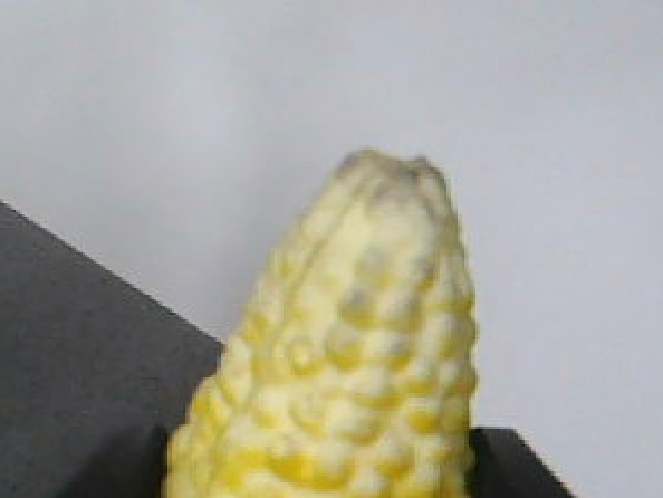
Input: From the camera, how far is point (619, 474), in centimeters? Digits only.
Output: 63.4
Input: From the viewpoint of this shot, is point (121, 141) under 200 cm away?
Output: Yes
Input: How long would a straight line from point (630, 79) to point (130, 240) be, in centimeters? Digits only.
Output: 38.7
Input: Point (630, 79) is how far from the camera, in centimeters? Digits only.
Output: 53.7
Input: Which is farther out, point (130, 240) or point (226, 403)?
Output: point (130, 240)
